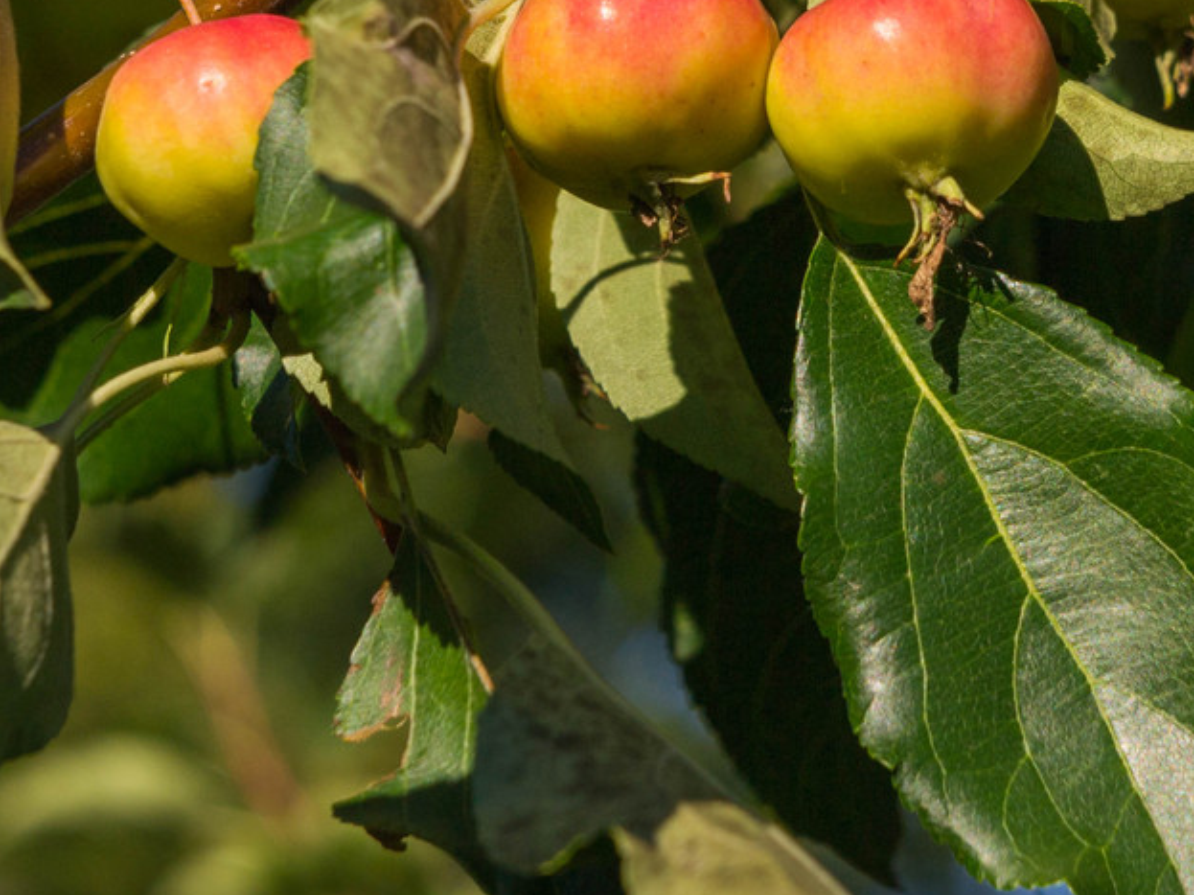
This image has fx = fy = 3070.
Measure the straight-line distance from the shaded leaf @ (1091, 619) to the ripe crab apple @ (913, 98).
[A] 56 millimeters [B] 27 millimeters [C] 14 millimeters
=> A
